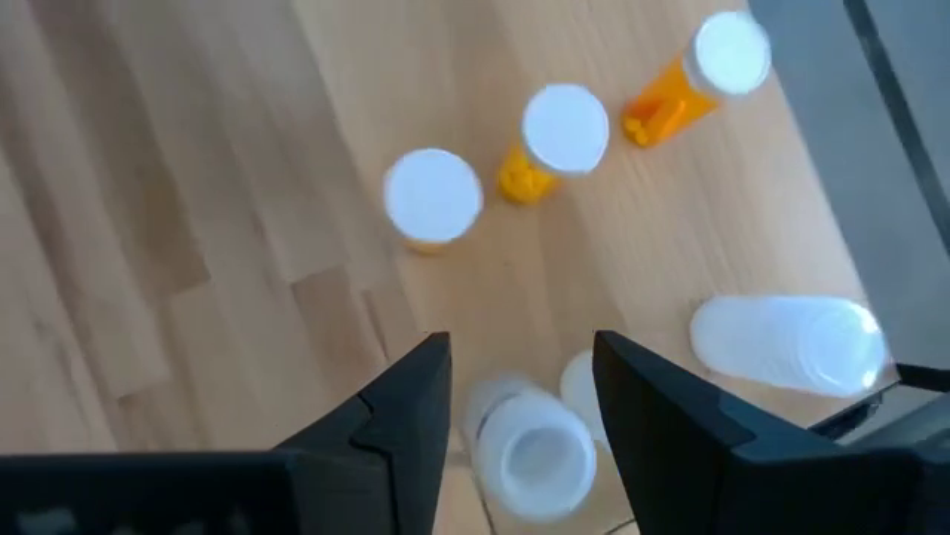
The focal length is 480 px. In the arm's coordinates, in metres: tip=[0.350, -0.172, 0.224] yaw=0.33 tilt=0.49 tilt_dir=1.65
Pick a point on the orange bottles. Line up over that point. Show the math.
Orange bottles: pixel (546, 141)
Spot straight below the gripper: (482, 337)
Error right in the image ≈ 0.010 m
Error up in the image ≈ 0.058 m
Image right, in the arm's axes = (cos(yaw), sin(yaw)) = (cos(0.33), sin(0.33)) = (0.946, 0.324)
Image up, in the arm's axes = (-sin(yaw), cos(yaw)) = (-0.324, 0.946)
Move = error right × image right + error up × image up = 0.010 × (0.946, 0.324) + 0.058 × (-0.324, 0.946) = (-0.009, 0.058) m
Goal = tip + move = (0.350, -0.172) + (-0.009, 0.058) = (0.341, -0.114) m
Distance to move = √((-0.009)² + 0.058²) = 0.059 m
Already lined up (within 0.02 m)? 0.059 ≥ 0.02, so no
